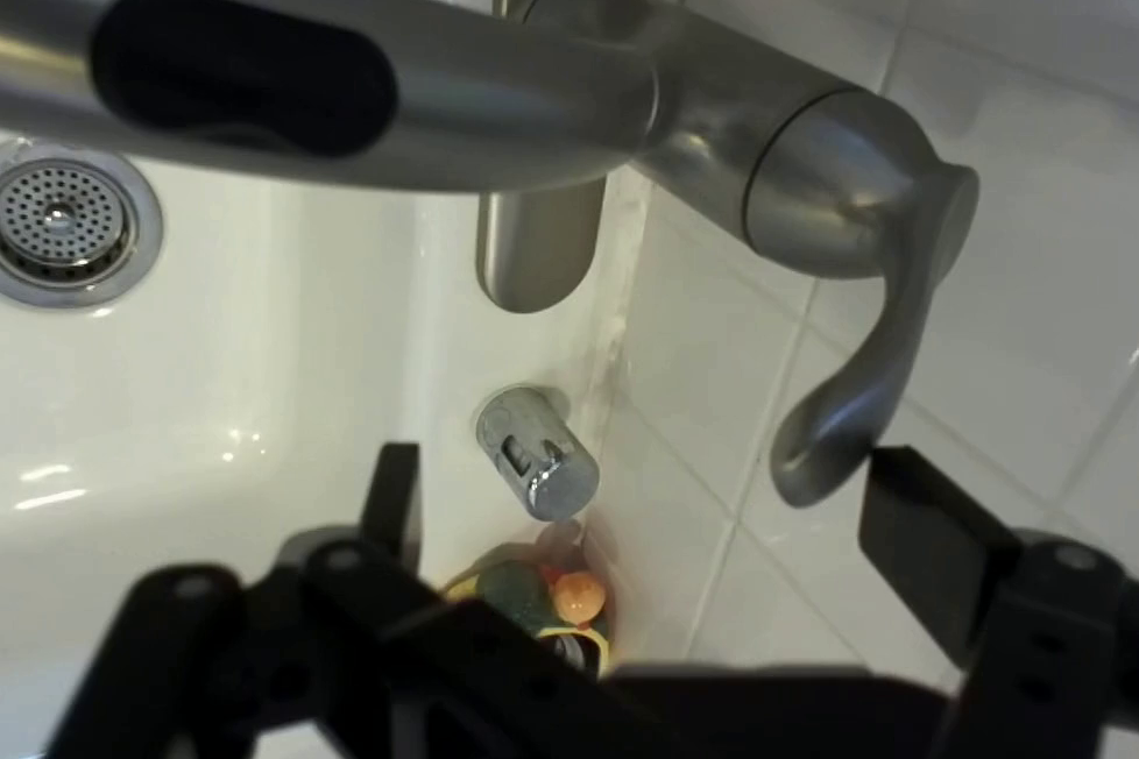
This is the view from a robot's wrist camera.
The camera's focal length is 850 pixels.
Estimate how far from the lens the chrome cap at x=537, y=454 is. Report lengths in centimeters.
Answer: 42.7 cm
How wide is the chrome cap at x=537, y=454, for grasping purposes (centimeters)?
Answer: 4.3 cm
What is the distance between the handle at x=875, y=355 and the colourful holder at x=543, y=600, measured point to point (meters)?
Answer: 0.363 m
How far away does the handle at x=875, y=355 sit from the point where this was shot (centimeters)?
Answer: 17.2 cm
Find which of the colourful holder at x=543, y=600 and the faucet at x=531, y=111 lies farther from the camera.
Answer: The colourful holder
